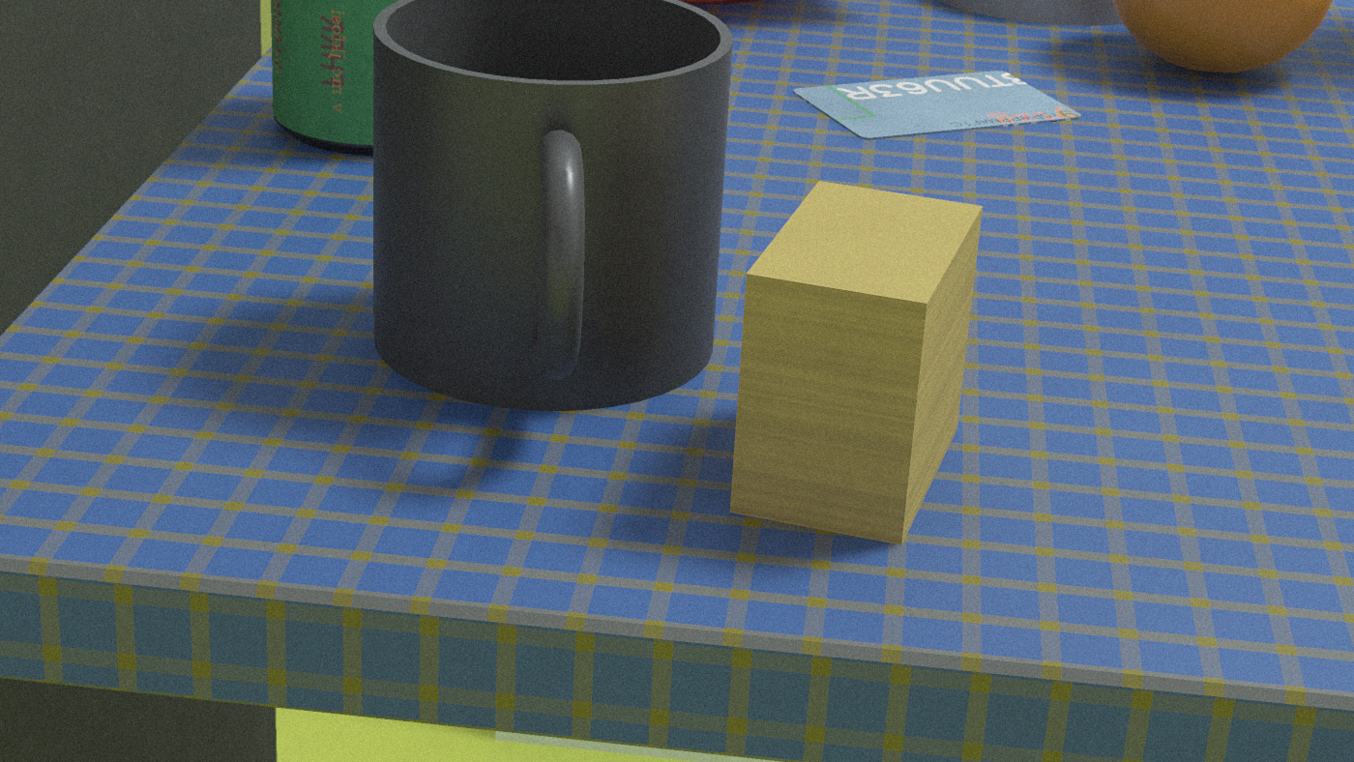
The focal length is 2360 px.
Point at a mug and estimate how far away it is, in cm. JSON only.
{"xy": [554, 145], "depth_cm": 53.4}
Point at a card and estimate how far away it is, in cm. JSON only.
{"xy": [934, 104], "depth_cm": 81.3}
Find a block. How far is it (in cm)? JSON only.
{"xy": [853, 360], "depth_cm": 51.1}
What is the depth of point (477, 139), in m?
0.552
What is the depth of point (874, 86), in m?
0.828
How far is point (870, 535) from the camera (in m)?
0.527
